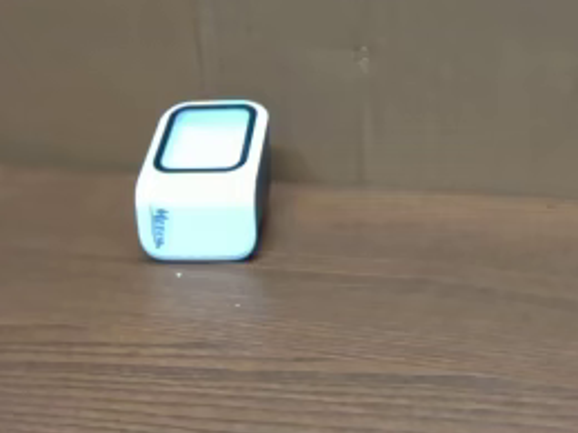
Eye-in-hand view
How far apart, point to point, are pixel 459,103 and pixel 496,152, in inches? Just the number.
2.1
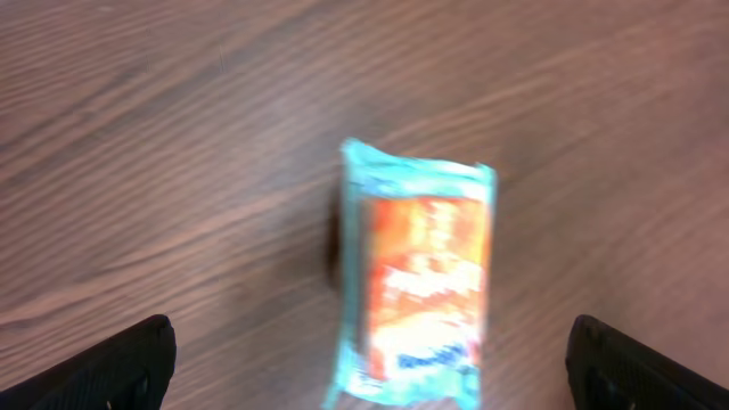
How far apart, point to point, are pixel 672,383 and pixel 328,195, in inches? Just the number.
9.2
